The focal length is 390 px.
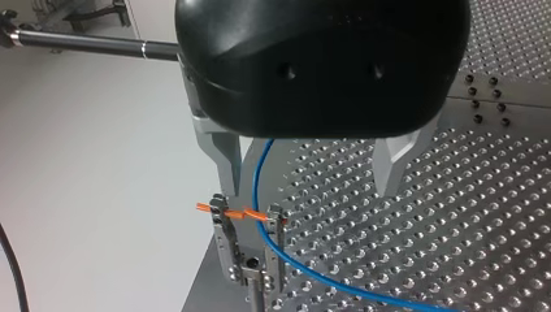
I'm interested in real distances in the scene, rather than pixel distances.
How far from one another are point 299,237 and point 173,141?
128.7cm

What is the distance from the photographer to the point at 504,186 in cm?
39.3

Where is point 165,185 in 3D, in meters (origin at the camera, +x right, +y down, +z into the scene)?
(-0.406, 0.060, 1.403)

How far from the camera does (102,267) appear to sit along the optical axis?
1186 mm

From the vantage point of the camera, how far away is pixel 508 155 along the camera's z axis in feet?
1.39

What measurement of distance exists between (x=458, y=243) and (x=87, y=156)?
4.821ft

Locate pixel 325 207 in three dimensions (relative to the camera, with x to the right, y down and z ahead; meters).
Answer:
(0.044, 0.038, 0.379)

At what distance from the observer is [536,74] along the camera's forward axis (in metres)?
0.54

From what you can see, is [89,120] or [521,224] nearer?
[521,224]

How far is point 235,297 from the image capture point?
0.32 m

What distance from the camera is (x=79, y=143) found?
5.132 feet

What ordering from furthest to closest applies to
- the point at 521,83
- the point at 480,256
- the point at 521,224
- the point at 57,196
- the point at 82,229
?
the point at 57,196
the point at 82,229
the point at 521,83
the point at 521,224
the point at 480,256

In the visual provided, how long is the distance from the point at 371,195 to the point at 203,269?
0.17m

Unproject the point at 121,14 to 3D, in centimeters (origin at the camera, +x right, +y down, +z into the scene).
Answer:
(-84.0, -81.4, 210.3)

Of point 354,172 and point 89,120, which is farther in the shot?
point 89,120

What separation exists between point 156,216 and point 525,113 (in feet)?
3.66

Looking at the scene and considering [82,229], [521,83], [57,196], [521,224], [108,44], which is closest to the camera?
[521,224]

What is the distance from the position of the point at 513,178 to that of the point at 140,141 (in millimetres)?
1406

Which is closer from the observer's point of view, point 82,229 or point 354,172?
point 354,172

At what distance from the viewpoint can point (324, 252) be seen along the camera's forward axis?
34.3cm

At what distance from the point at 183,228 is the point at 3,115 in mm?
1068

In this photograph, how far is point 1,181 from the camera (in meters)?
1.43

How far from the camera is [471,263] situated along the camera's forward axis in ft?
1.10
